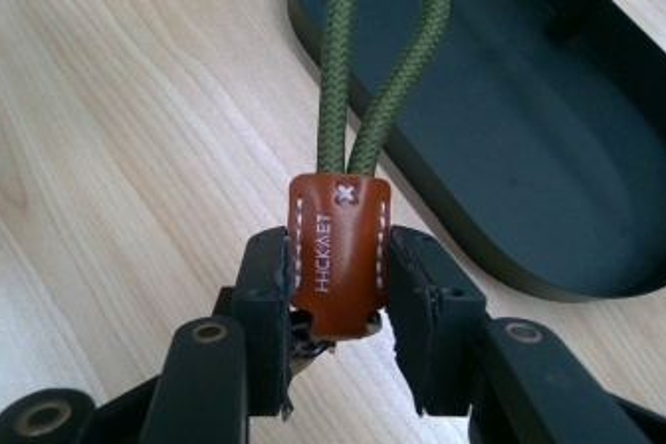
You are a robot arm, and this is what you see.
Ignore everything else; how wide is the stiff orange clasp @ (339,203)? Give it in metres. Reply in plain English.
The stiff orange clasp @ (339,203) has a width of 0.021 metres.
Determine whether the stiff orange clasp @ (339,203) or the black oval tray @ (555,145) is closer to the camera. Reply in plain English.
In the depth comparison of the stiff orange clasp @ (339,203) and the black oval tray @ (555,145), the closer one is the stiff orange clasp.
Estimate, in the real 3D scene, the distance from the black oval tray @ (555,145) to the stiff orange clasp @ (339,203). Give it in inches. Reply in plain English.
The black oval tray @ (555,145) and the stiff orange clasp @ (339,203) are 8.5 inches apart.
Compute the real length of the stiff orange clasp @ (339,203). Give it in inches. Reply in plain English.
The real-world length of the stiff orange clasp @ (339,203) comes to approximately 1.4 inches.
